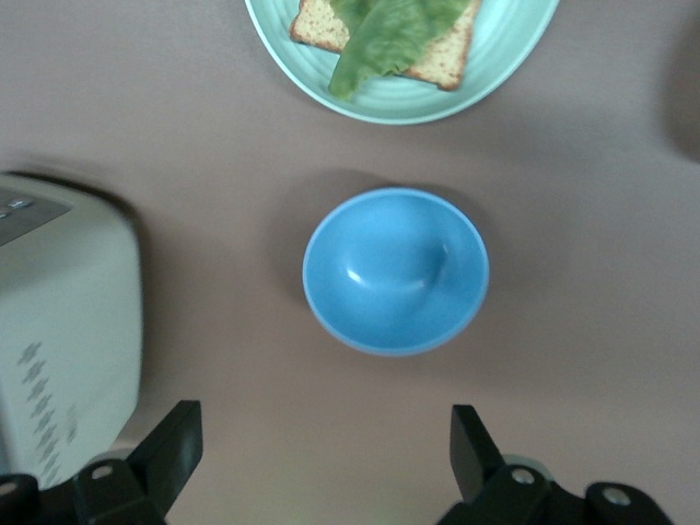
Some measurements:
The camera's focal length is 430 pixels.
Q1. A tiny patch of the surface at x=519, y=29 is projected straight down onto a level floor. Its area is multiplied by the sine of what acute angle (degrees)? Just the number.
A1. 47

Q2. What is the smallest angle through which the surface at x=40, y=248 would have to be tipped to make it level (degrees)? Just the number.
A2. 90

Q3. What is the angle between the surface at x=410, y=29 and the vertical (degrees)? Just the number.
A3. 87

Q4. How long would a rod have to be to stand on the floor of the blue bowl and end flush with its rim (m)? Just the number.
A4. 0.051

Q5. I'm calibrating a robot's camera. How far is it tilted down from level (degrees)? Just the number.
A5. 65

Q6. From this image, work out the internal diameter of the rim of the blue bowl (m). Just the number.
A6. 0.125

